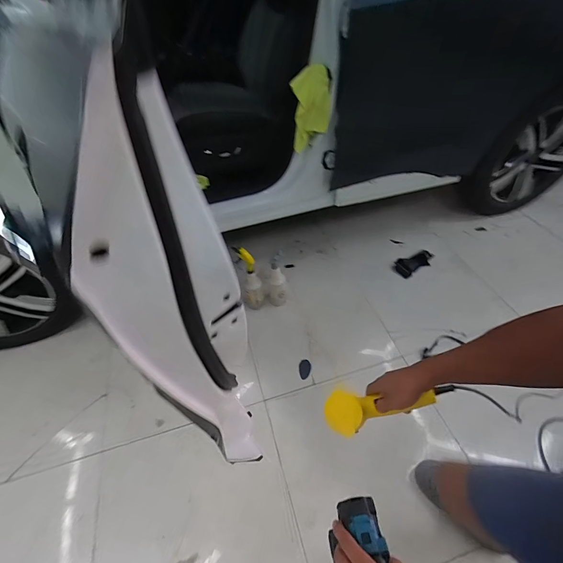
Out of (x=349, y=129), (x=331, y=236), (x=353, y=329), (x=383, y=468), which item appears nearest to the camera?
(x=383, y=468)

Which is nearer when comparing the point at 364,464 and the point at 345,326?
the point at 364,464

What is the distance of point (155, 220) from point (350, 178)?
1288 millimetres

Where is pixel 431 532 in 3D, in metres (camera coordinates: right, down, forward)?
(0.457, 0.763, 0.949)

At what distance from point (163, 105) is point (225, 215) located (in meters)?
1.14

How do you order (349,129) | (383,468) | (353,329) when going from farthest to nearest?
(353,329), (349,129), (383,468)

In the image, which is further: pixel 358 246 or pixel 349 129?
pixel 358 246

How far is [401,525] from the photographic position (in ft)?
3.18

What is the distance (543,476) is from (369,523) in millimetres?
312

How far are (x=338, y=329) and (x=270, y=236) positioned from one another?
0.58 m

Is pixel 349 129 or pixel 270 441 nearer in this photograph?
pixel 270 441

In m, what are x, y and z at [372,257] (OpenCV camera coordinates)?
(0.535, -0.142, 1.829)

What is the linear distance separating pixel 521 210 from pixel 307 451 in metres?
1.86

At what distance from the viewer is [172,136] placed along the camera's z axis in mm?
258

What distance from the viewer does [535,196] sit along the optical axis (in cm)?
188.0

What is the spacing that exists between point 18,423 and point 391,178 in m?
1.88

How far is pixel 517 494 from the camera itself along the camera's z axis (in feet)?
1.69

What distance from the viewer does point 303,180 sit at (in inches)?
55.06

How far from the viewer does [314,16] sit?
4.209ft

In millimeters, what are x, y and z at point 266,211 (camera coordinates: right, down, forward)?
(-70, -322, 1440)

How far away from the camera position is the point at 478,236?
178.3 cm

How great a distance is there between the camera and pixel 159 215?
253 millimetres

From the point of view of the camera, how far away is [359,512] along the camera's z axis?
465 mm
